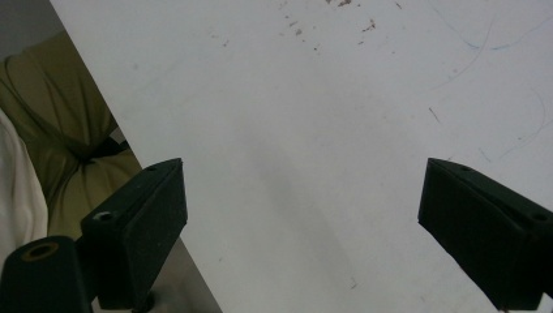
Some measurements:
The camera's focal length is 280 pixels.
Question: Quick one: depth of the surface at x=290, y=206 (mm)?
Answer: It's about 234 mm away.

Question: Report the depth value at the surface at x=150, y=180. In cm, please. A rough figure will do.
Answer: Estimated at 8 cm.

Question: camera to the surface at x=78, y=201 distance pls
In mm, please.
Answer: Approximately 361 mm.

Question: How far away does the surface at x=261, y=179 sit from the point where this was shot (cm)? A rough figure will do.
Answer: It's 24 cm away.

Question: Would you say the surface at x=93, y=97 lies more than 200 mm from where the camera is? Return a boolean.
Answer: true

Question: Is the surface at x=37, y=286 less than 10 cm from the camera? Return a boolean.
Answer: true

